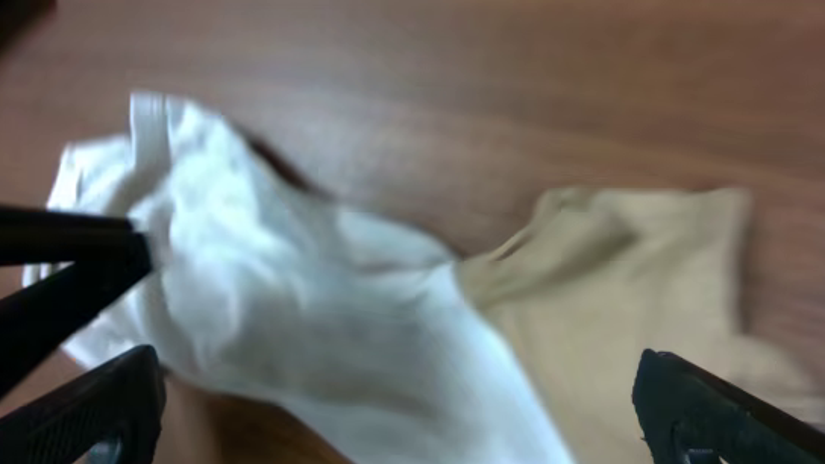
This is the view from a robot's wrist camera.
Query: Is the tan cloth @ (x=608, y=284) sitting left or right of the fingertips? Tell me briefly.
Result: That's right.
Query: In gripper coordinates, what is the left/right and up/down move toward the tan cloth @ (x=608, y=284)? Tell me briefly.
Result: The gripper should go 7.0 cm right and 3.1 cm down.
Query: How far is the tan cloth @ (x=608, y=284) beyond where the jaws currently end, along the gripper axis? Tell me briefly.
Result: Close to 7.5 cm.
